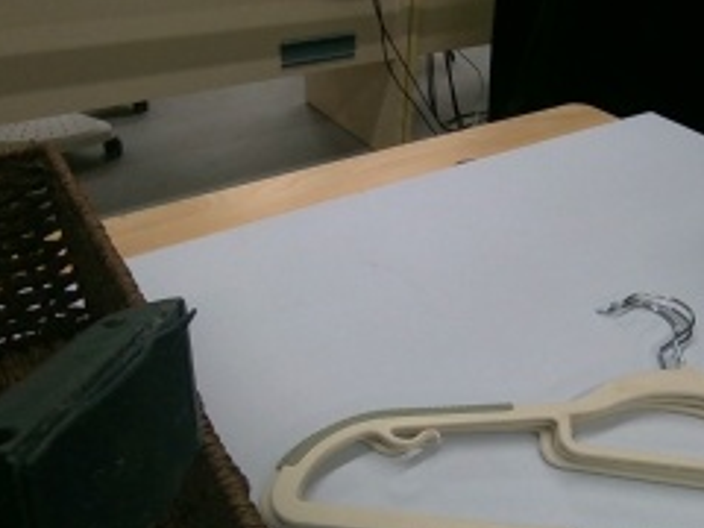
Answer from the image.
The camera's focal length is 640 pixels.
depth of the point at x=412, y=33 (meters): 1.734
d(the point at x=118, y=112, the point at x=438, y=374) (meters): 2.074
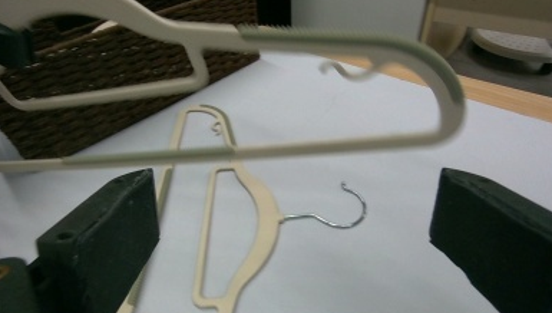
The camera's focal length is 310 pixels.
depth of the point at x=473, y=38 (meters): 1.680
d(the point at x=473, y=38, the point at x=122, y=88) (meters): 1.871
